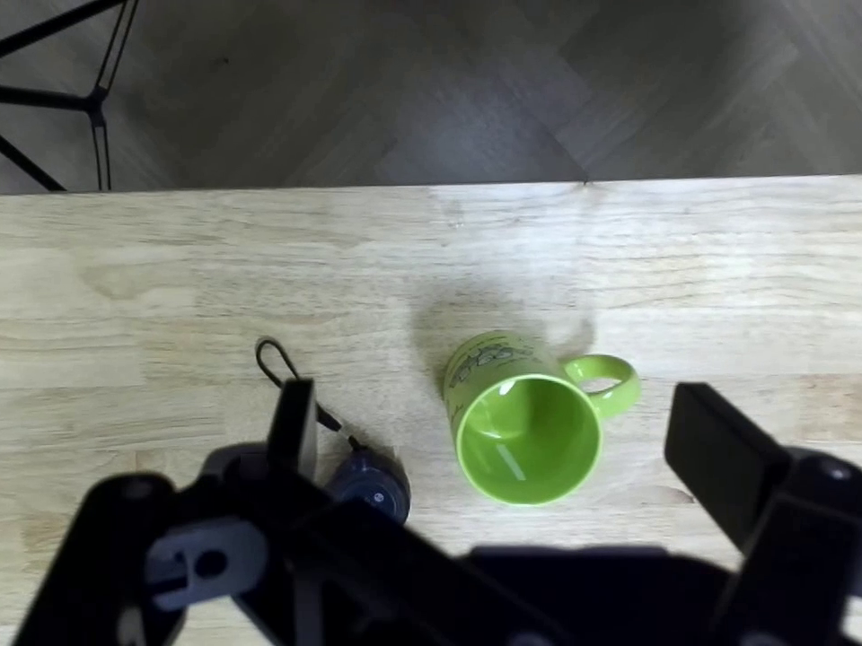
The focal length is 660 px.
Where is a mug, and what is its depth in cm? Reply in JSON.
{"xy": [526, 418], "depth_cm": 47.4}
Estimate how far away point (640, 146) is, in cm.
109.4
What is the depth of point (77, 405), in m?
0.48
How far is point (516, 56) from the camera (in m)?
1.06
